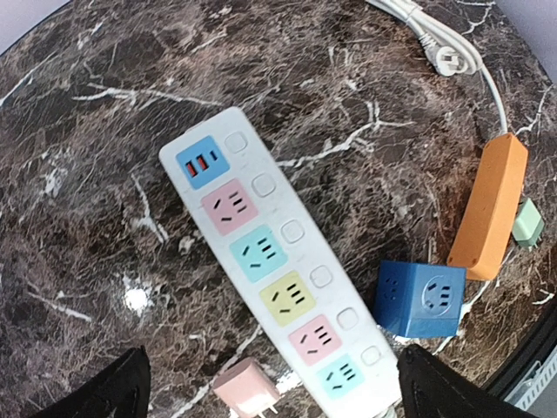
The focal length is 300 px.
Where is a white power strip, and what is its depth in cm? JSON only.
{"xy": [258, 228], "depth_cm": 22.7}
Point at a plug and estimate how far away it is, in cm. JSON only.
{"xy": [244, 387], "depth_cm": 21.5}
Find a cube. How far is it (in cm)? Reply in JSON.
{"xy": [420, 296], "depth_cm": 20.0}
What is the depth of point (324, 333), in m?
0.221
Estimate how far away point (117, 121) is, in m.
0.260
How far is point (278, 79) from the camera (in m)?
0.276
